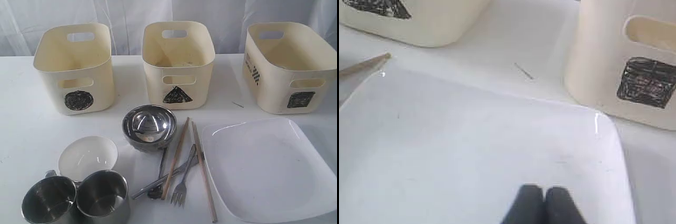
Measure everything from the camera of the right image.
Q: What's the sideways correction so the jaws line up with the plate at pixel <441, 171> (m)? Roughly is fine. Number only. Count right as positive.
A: -0.07
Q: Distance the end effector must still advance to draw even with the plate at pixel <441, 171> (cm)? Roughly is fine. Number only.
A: 15
